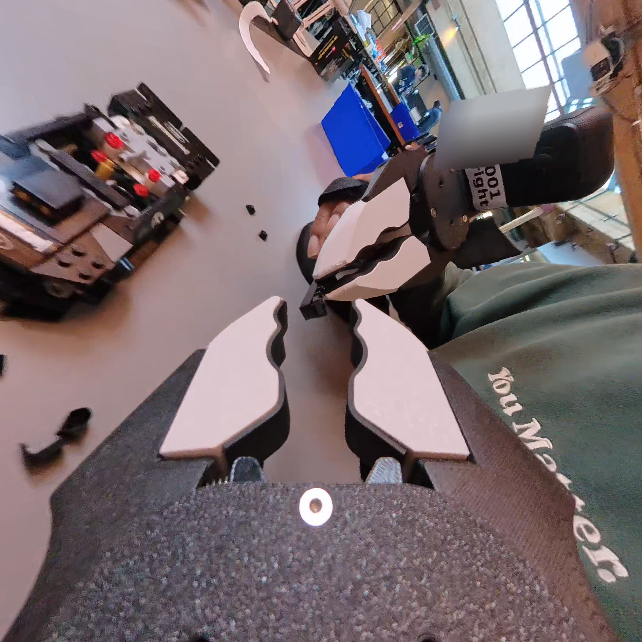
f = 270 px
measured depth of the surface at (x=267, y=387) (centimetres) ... 7.8
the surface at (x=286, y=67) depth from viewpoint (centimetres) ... 63.2
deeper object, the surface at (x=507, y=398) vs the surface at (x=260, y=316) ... surface at (x=507, y=398)
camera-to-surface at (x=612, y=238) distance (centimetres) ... 448.6
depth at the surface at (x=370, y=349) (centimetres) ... 9.3
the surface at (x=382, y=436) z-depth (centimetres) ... 6.6
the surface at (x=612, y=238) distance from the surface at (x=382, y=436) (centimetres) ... 670.1
